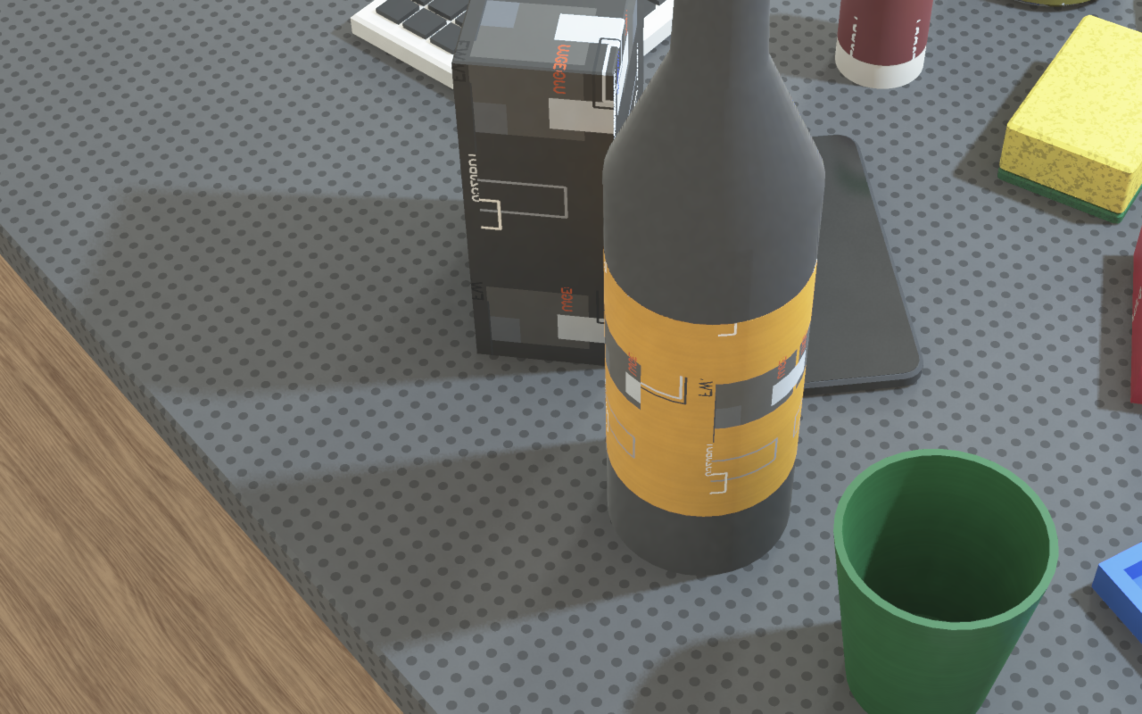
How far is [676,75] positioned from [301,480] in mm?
282

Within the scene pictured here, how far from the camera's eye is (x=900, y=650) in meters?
0.670

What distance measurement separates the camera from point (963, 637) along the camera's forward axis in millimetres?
653

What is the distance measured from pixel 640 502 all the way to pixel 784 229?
0.158 meters

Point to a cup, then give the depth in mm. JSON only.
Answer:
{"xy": [939, 568], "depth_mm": 734}

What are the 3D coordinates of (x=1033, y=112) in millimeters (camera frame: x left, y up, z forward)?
(-216, 114, 897)

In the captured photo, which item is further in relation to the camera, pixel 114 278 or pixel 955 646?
pixel 114 278

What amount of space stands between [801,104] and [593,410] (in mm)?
222

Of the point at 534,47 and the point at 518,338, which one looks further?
the point at 518,338

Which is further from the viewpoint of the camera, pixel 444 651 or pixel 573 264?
pixel 573 264

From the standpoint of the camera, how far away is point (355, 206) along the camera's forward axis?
0.917m

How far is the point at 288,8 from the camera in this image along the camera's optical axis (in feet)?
3.336

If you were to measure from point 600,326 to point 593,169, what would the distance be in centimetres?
9.2

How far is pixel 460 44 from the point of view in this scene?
2.405 feet

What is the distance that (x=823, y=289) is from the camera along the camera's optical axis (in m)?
0.863

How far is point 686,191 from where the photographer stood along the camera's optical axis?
24.61 inches

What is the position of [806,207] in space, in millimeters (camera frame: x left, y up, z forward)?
(-78, 50, 640)

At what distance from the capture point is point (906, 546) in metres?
0.727
